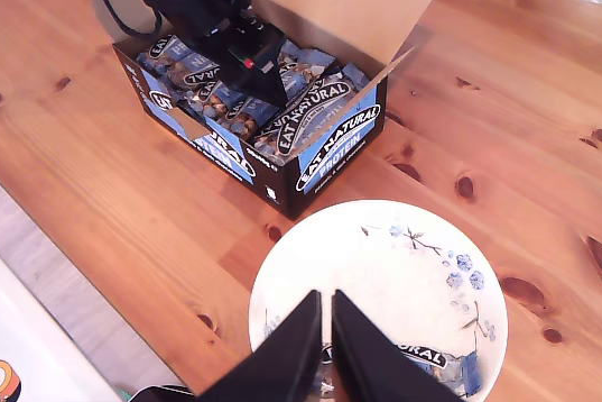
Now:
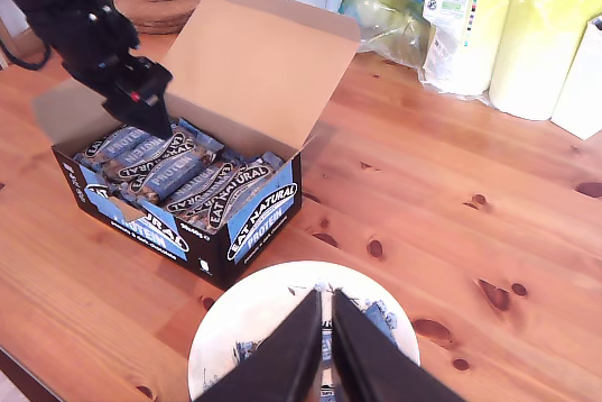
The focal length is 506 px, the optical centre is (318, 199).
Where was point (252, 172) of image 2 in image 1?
[330, 89]
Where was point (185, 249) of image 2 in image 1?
[251, 174]
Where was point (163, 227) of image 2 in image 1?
[228, 148]
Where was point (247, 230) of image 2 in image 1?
[319, 159]
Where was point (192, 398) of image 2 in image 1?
[251, 338]
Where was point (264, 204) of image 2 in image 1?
[340, 130]
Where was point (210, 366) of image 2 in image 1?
[272, 306]
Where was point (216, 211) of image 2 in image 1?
[287, 135]
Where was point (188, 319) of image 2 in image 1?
[253, 248]
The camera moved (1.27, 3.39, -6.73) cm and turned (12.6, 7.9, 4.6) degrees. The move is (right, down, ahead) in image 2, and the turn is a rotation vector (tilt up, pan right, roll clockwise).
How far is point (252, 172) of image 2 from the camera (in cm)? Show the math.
Match in image 1: (330, 89)
Lens distortion: small
Corrected for the turn = (330, 89) rotated by (-12.6, -7.9, -4.6) degrees = (256, 204)
Parallax in y = 204 - 172 = 32 px
Pixels from centre = 204 - 199 = 5 px
Depth = (focal length * move down - pixels from centre * move ahead) / parallax = (506 * 3.39 - 5 * (-6.73)) / 32 = (1715.34 - (-33.65)) / 32 = 1748.99 / 32 = 54.7 cm
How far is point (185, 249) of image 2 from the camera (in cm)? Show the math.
Match in image 1: (251, 174)
Lens distortion: small
Corrected for the turn = (251, 174) rotated by (-12.6, -7.9, -4.6) degrees = (179, 296)
Parallax in y = 296 - 249 = 47 px
Pixels from centre = 296 - 199 = 97 px
Depth = (focal length * move down - pixels from centre * move ahead) / parallax = (506 * 3.39 - 97 * (-6.73)) / 47 = (1715.34 - (-652.81)) / 47 = 2368.15 / 47 = 50.4 cm
